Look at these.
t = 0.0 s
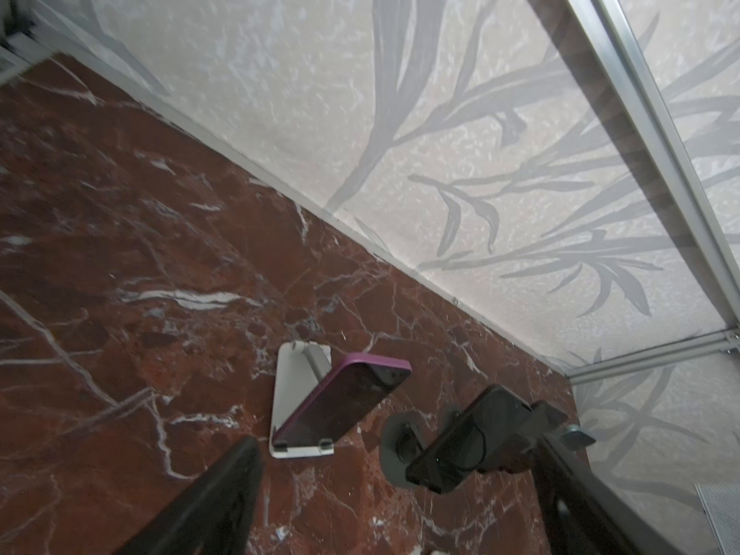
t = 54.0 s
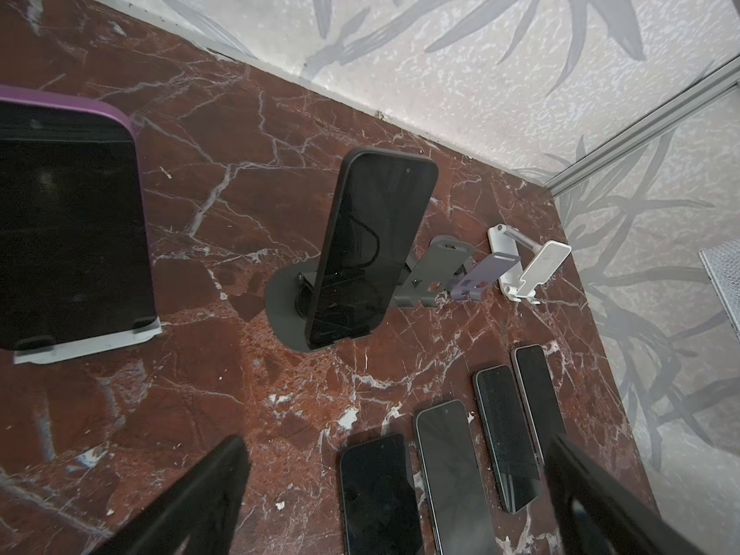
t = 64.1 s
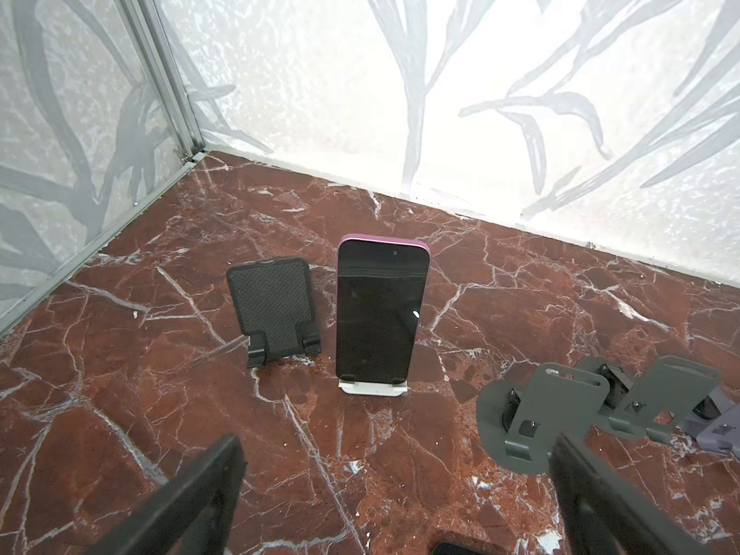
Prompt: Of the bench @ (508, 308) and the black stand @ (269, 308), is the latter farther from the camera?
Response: No.

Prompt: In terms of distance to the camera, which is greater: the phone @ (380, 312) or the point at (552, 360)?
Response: point at (552, 360)

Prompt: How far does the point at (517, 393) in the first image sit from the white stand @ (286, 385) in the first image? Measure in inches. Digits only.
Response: 19.8

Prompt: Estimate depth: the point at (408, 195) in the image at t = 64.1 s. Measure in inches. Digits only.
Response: 20.9

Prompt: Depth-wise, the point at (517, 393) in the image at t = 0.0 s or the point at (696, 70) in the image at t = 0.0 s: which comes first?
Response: point at (696, 70) in the image at t = 0.0 s

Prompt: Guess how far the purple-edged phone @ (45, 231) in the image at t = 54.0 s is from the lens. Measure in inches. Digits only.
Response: 5.9

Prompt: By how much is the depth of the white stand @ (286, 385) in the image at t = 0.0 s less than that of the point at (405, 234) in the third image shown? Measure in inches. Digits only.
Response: 4.2

